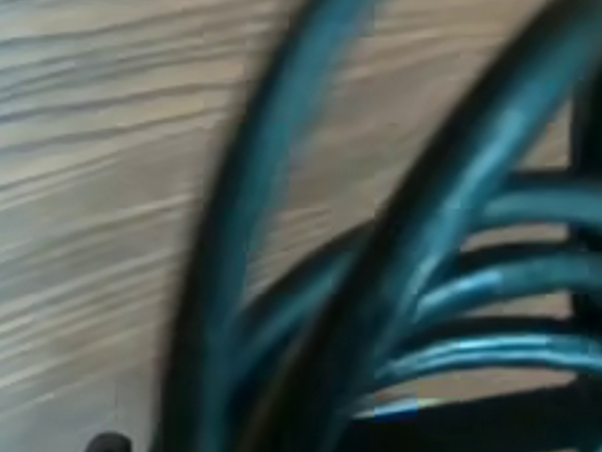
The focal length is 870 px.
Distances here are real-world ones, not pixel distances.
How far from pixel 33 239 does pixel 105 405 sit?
0.192 ft

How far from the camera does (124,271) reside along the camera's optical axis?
27.7 centimetres

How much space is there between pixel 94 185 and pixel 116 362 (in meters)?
0.06

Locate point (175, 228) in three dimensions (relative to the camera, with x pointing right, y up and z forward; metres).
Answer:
(-0.043, -0.001, 0.288)

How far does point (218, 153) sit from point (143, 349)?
70mm

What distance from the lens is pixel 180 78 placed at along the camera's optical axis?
287 mm

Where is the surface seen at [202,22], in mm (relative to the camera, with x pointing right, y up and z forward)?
(-34, 69, 291)

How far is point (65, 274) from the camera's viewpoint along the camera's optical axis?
26.4 centimetres

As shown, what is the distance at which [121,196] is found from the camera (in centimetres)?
27.5

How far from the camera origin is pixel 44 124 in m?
0.26

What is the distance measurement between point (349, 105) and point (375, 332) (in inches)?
10.22

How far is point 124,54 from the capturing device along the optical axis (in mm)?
273

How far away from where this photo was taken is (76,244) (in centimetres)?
26.6

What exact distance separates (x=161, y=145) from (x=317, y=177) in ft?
0.22

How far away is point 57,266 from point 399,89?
0.517 feet

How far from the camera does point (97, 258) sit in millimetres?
271

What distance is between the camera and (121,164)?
0.902 feet

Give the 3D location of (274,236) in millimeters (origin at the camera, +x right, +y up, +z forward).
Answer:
(-10, -4, 312)
